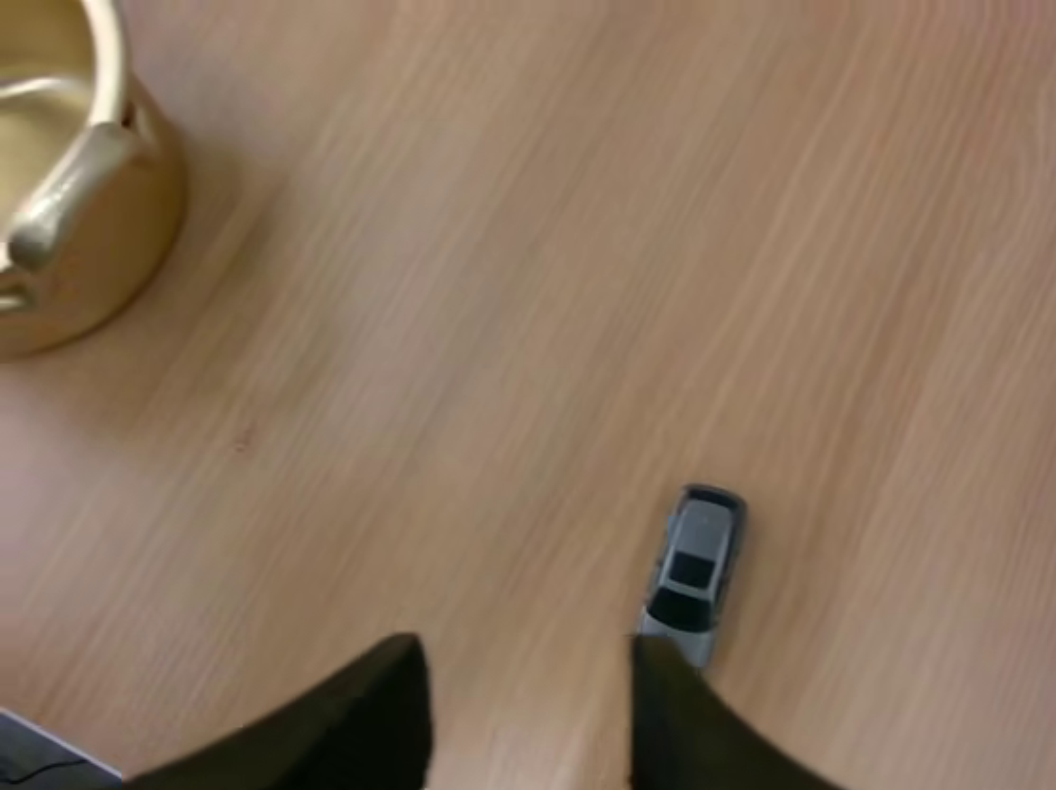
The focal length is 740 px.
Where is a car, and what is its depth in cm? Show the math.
Location: (706, 525)
Edges: (656, 565), (727, 583)
Apparent size = √((727 − 656)² + (583 − 565)²) = 73 px
Real size ≈ 2.4 cm
Depth = focal length × real size ÷ apparent size = 740 × 2.4 ÷ 73 = 24.3 cm
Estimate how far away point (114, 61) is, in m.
0.228
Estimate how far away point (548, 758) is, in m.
0.253
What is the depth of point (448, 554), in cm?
26.7
